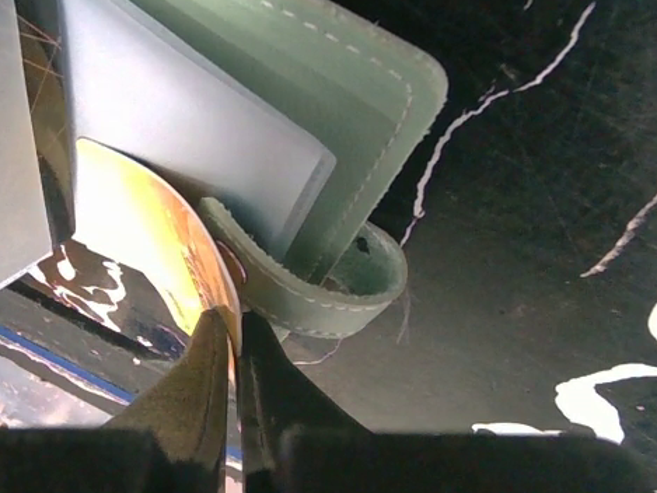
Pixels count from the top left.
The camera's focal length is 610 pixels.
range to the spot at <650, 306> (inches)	4.1
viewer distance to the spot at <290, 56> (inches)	3.1
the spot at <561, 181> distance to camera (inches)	3.5
